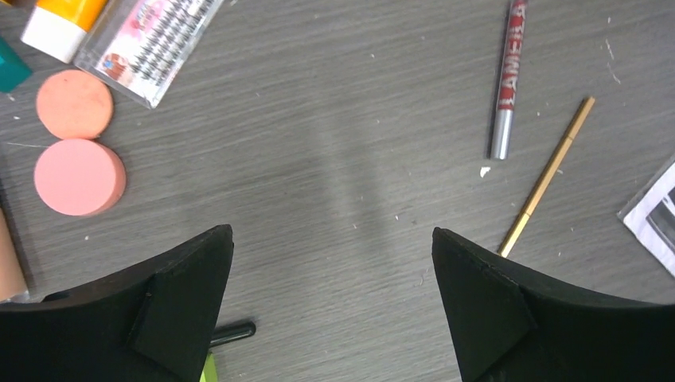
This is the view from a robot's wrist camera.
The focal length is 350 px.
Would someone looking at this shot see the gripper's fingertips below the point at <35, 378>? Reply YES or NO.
NO
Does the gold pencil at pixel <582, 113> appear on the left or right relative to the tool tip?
right
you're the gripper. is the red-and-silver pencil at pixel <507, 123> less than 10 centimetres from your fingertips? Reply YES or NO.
NO
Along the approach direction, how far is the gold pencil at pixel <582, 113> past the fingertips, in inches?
6.0 inches
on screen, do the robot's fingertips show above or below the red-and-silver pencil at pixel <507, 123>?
below
